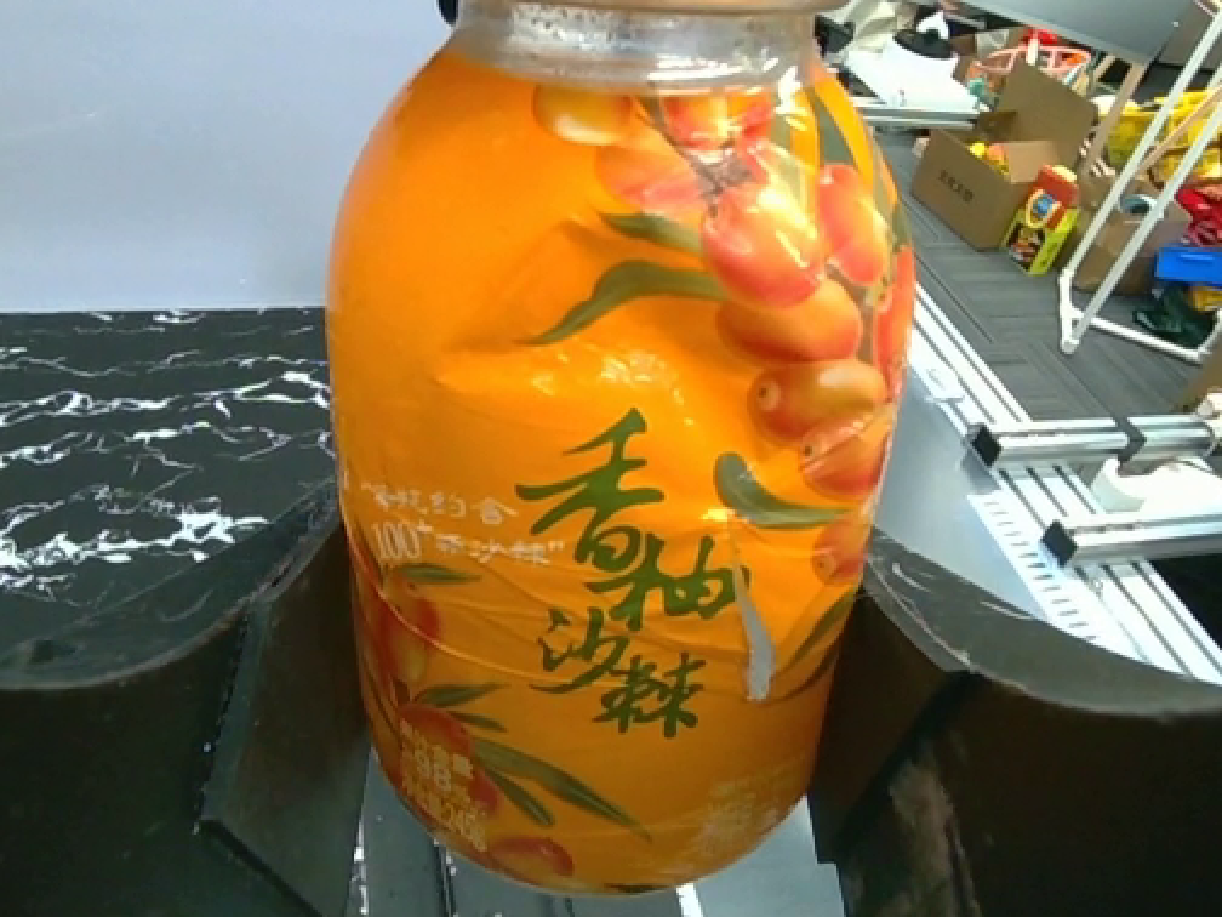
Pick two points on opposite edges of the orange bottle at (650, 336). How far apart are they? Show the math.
True size ≈ 5.6 cm
Opposite edges: (333, 363), (910, 315)
Size in pixels = √((910 − 333)² + (363 − 315)²) = 579 px
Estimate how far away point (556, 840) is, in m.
0.102
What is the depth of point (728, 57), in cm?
7.8
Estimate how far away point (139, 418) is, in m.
0.708
